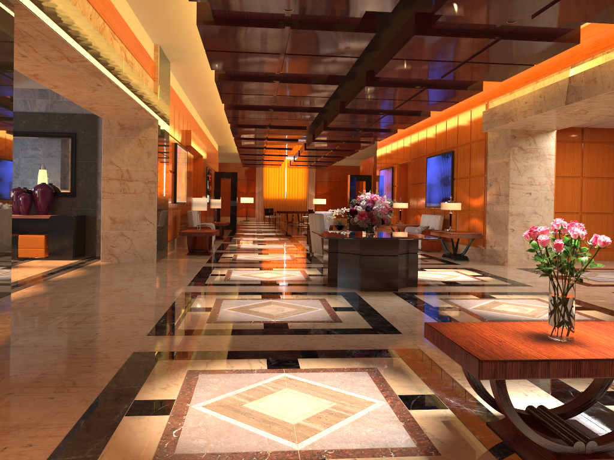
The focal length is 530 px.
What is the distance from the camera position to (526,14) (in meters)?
5.76

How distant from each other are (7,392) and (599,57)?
27.5 ft

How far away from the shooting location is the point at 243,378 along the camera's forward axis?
3.57m

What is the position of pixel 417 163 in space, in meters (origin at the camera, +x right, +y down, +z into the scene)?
(3.42, -1.39, 16.40)

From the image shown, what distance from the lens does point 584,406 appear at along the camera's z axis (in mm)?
2823

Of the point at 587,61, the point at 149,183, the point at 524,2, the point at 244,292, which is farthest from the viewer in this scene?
the point at 149,183

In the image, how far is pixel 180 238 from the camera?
14189mm

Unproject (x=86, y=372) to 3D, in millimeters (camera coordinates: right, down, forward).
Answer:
(-1505, 1122, 3629)

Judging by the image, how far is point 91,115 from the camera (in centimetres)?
1107

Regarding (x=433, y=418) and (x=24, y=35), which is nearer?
(x=433, y=418)

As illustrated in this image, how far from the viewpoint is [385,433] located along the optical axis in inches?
108

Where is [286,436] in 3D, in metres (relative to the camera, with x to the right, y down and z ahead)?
(-0.10, 1.15, 2.69)

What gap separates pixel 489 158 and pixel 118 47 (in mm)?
7802

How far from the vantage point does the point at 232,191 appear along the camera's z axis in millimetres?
22950

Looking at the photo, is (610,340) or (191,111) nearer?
(610,340)

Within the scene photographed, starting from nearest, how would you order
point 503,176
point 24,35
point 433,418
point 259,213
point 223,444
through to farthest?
point 223,444
point 433,418
point 24,35
point 503,176
point 259,213

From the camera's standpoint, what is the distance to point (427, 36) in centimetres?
657

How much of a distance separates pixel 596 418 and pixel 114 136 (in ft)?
30.3

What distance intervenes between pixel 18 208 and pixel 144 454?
9.70 m

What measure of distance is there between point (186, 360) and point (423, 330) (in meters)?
2.27

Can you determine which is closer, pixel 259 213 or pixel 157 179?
pixel 157 179

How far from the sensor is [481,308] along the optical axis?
6.15 meters

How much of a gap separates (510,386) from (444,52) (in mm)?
5031
